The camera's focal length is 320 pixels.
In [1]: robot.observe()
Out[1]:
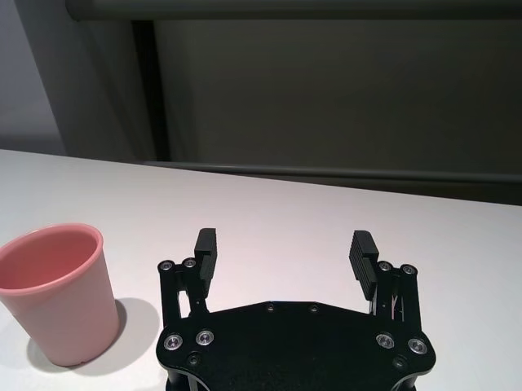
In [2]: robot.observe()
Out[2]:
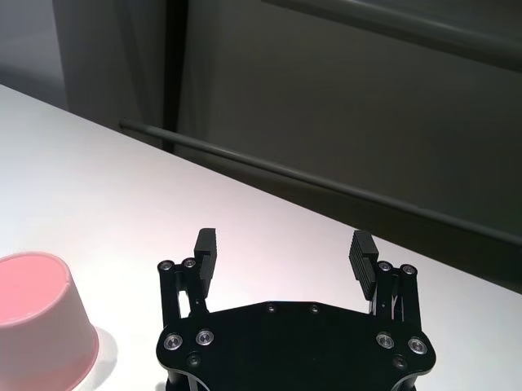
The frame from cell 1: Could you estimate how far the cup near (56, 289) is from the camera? 0.188 m.
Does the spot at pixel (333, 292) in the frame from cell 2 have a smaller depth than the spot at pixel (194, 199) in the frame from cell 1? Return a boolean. True
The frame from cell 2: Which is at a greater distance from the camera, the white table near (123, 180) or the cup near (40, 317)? The white table.
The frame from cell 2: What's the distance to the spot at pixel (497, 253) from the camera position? 0.940 m.
